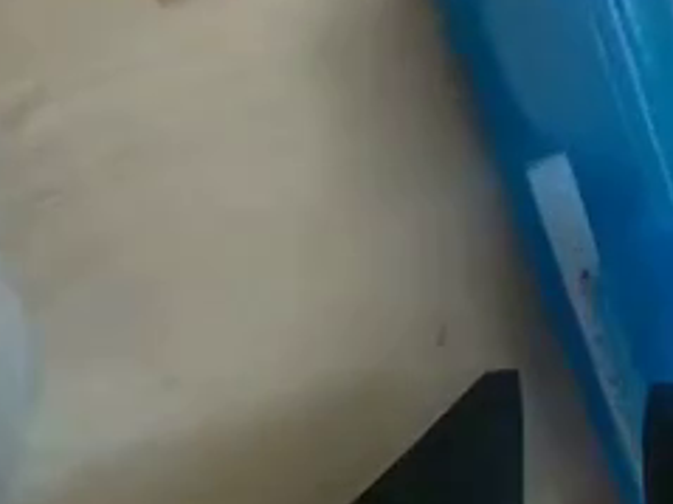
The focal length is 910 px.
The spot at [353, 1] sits 12.9 cm from the camera.
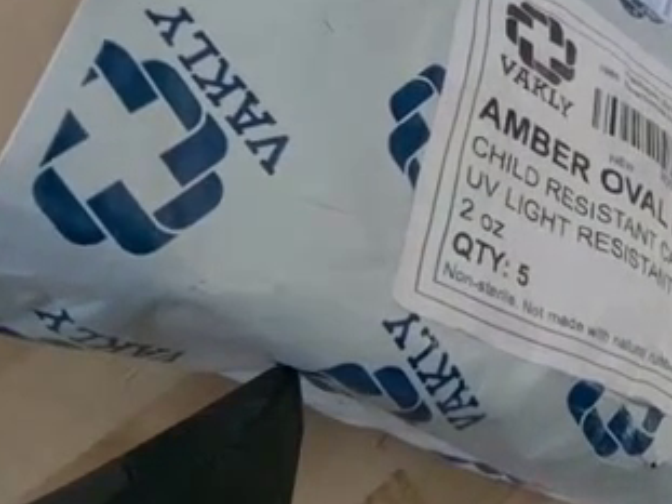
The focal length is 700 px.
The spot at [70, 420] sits 13.0 cm from the camera.
